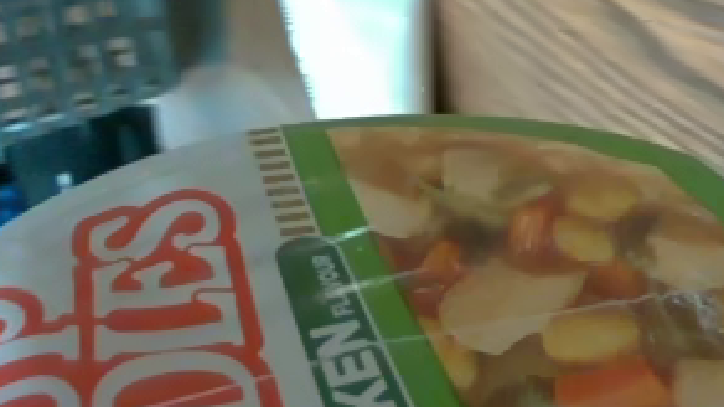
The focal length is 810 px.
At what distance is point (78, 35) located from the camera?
498mm

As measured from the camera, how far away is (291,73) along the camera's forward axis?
1.458ft

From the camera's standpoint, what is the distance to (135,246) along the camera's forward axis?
0.307 feet

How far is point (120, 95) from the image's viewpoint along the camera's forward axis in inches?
21.11

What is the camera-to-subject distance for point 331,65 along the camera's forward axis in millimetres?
287

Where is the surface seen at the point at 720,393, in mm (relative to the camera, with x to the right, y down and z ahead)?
(33, 17, 73)

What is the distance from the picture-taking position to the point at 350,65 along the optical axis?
28.4 cm

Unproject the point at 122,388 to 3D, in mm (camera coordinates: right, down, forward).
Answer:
(-21, 16, 75)

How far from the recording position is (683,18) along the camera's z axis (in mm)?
183

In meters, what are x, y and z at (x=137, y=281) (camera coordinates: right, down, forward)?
(-0.024, 0.008, 0.088)

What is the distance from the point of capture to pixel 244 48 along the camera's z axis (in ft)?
1.71

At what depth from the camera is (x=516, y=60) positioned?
249 millimetres
